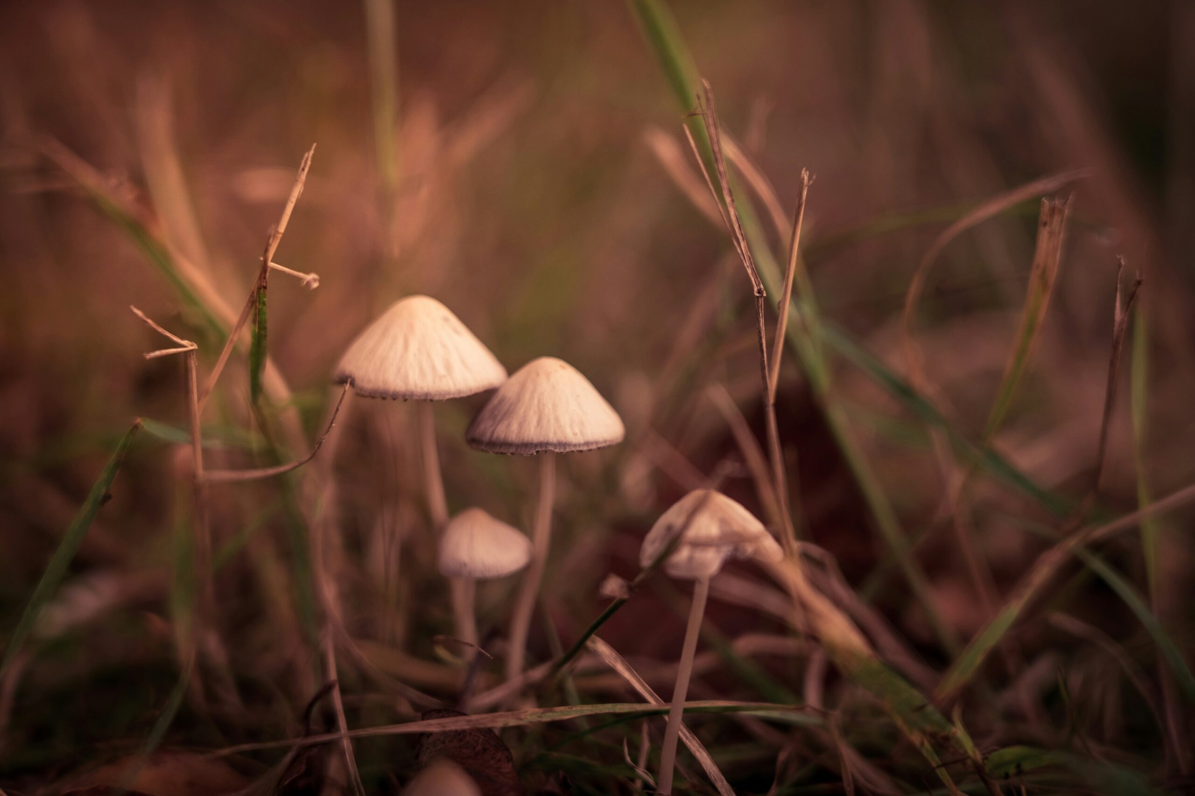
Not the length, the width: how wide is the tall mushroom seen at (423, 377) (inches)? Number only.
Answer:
0.8
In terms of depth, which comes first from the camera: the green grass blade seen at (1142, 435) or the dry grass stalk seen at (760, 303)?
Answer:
dry grass stalk
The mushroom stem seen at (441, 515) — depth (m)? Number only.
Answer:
0.126
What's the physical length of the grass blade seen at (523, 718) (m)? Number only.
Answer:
0.065
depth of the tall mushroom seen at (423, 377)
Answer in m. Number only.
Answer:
0.101
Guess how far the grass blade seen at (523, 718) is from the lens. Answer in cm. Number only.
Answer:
9.8
